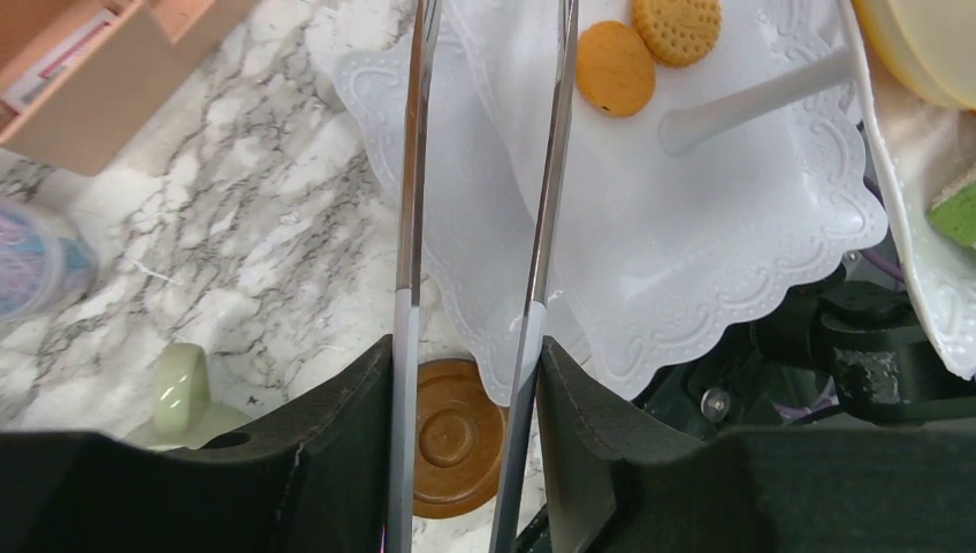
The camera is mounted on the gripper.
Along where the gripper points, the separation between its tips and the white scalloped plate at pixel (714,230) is 9.7 cm.
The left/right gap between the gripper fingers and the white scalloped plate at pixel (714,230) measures 11.9 cm right.
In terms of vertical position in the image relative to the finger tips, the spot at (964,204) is further up.
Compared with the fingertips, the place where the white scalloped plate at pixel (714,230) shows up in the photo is higher.
